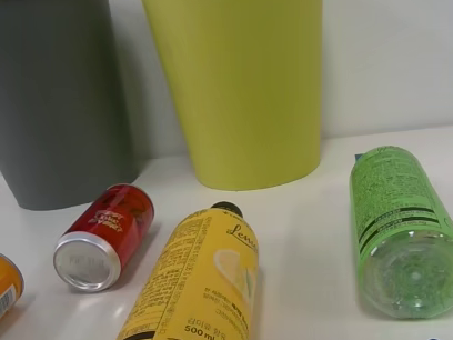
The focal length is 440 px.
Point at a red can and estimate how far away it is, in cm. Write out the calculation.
Position in the image: (99, 246)
Edges: (77, 219), (133, 254)
Size in pixels = sqrt((133 - 77)^2 + (254 - 219)^2) = 66 px
True size ≈ 5.1 cm
Depth = focal length * true size / size in pixels = 440 * 5.1 / 66 = 34.0 cm
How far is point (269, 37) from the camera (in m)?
0.419
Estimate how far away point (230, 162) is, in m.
0.480
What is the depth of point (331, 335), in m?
0.265
